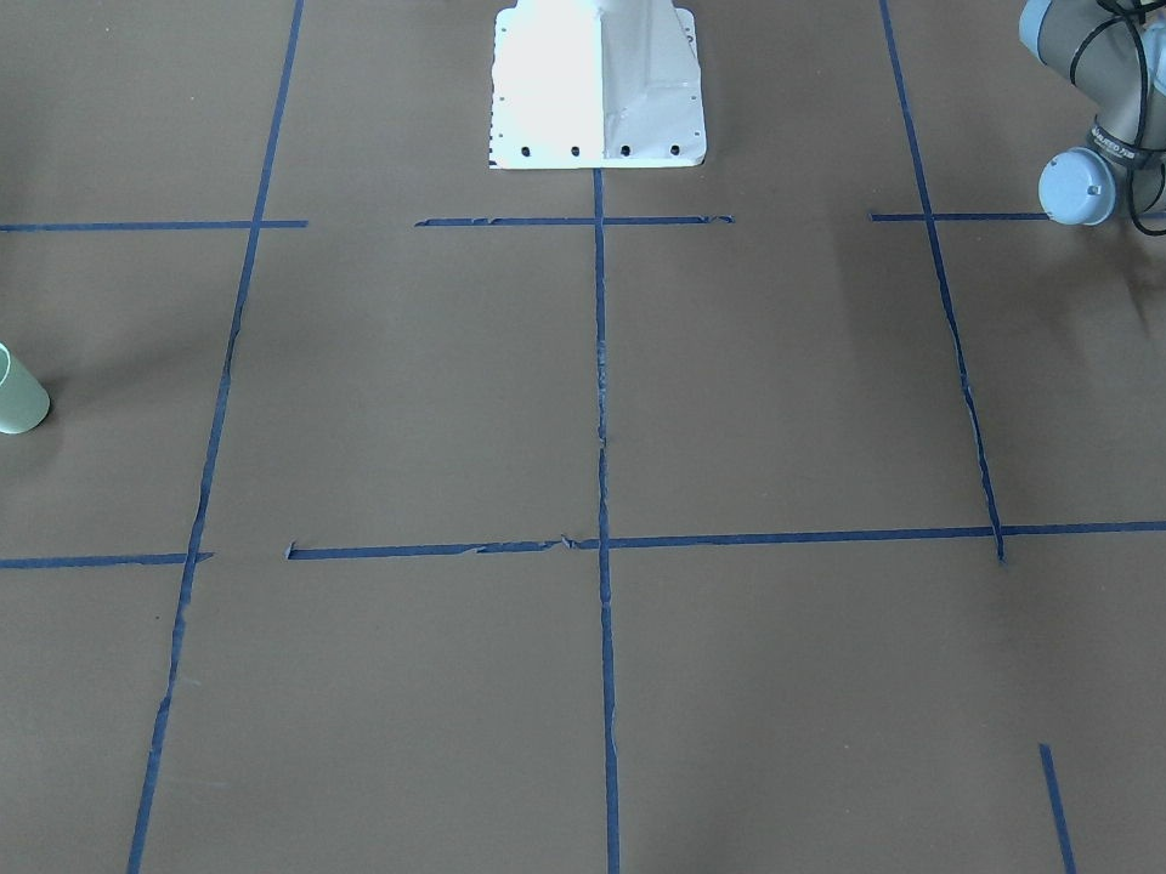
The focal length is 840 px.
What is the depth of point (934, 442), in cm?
89.6
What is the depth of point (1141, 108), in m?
0.79
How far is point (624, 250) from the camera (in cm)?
97.8
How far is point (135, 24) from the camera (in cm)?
108.7
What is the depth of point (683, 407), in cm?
90.3
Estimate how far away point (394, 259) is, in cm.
96.5
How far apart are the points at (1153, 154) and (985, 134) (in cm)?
30.0
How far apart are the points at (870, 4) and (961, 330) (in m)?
0.53
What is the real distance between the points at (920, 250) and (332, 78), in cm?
76.5
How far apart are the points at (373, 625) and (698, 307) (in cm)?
48.0
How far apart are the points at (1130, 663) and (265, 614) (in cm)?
82.3
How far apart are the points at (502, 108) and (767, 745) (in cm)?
79.9
